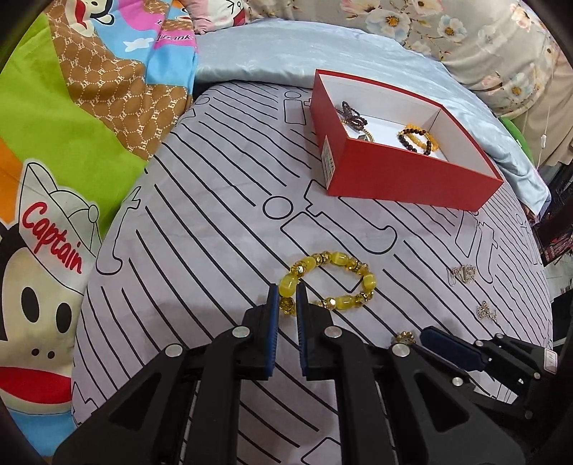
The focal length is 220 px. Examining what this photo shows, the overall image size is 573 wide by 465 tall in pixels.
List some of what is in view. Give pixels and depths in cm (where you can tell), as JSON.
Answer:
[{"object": "striped grey-and-black bedsheet", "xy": [214, 222], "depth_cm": 17.4}, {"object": "dark purple beaded bracelet", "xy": [353, 114]}]

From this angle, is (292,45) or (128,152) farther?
(292,45)

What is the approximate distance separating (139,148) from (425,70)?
100.4cm

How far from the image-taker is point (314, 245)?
0.17 meters

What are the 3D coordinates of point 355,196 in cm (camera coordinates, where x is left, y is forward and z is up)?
(-6.6, 20.3, 3.4)

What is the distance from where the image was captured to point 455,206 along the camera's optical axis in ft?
0.69

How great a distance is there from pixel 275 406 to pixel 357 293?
0.10 m

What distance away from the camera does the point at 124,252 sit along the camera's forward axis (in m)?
0.15

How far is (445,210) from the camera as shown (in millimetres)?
212

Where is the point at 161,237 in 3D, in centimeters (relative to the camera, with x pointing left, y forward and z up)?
(10.3, 16.1, -0.4)

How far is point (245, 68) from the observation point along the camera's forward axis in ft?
0.95

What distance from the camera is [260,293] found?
5.93 inches

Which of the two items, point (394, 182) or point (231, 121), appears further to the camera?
point (231, 121)

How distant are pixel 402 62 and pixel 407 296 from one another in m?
0.85

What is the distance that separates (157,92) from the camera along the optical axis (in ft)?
0.88

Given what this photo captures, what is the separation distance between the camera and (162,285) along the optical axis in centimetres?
14.2

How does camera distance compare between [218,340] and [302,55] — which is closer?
[218,340]

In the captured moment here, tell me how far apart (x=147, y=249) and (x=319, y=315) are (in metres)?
0.14
